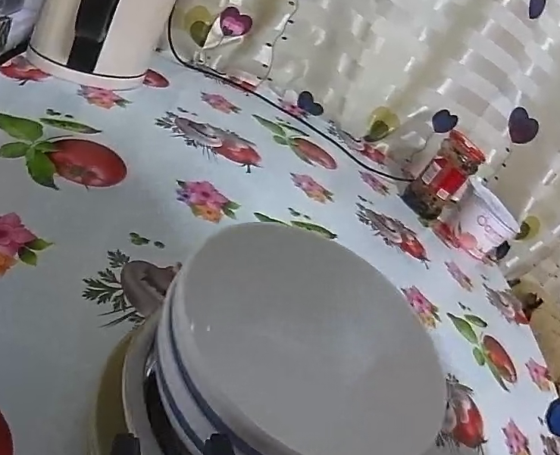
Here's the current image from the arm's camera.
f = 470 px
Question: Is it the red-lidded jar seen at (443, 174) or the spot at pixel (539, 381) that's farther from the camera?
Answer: The red-lidded jar seen at (443, 174), it's more distant.

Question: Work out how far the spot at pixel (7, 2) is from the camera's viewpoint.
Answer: Around 20.6 inches.

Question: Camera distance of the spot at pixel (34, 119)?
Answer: 14.3 inches.

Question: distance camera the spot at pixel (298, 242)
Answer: 7.7 inches or so.

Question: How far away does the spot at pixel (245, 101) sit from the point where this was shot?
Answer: The depth is 26.0 inches.

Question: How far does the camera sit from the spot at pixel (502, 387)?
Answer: I'd say 18.1 inches.

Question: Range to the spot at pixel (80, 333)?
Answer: The camera is 9.1 inches from the spot at pixel (80, 333).

